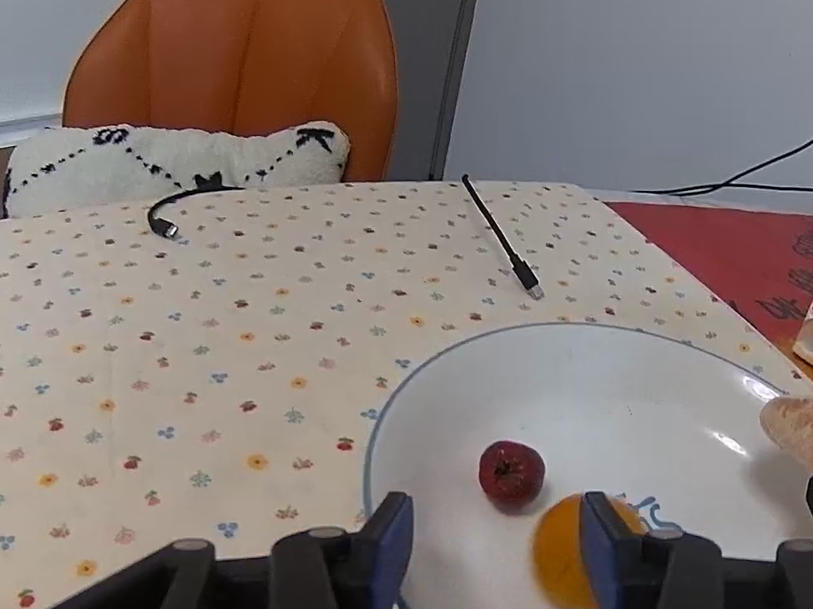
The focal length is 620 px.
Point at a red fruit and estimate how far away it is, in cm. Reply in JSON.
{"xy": [512, 470], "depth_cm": 22.0}
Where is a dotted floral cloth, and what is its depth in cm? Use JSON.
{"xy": [63, 395], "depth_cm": 23.0}
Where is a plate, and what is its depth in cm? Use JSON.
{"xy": [652, 421], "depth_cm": 27.7}
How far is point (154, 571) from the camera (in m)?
0.084
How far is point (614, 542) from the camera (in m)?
0.111
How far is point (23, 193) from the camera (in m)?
0.585
